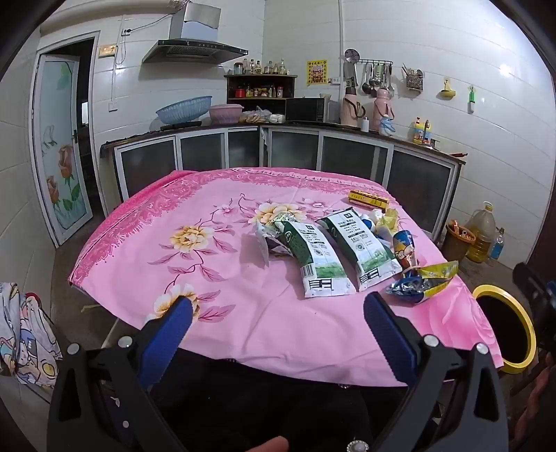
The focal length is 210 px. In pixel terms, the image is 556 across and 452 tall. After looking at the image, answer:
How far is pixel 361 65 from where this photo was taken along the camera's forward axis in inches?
57.52

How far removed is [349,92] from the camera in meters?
1.548

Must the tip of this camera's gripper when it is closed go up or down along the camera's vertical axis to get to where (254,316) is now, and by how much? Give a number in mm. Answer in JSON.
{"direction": "down", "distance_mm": 65}

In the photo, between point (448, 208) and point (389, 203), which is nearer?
point (389, 203)

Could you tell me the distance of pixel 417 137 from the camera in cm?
140.3

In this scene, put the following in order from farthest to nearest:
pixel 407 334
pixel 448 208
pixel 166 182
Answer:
pixel 448 208, pixel 166 182, pixel 407 334

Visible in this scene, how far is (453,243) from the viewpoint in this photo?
1.131 m

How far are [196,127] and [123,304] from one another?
1630mm

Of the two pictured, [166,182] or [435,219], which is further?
[435,219]

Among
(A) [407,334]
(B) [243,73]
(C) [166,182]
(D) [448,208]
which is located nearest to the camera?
(A) [407,334]

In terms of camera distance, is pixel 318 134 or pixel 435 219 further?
pixel 318 134

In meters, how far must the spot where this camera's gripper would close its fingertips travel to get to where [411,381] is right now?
0.093

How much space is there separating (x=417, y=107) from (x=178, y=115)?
2.074m

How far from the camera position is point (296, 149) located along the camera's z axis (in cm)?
179.5

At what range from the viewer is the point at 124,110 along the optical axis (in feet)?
4.301

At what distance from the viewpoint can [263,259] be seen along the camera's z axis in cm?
36.3

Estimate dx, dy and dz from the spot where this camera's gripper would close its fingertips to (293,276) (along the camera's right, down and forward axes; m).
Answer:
(0.024, 0.027, 0.193)

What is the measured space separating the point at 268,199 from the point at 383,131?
1.369 meters

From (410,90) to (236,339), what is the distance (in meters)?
2.171

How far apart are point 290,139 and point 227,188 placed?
1.366 metres

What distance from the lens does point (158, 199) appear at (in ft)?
1.689

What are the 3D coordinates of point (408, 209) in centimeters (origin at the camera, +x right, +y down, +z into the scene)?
(94.4, -20.0, 132.8)

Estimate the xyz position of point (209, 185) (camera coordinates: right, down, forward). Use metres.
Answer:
(-0.230, -0.171, 0.672)

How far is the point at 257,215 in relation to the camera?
522 mm

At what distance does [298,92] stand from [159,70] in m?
1.553

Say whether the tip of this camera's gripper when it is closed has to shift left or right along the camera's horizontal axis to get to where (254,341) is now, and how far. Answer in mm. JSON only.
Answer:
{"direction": "left", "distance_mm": 27}

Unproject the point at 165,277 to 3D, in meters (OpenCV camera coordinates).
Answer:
(-0.179, 0.065, 0.303)
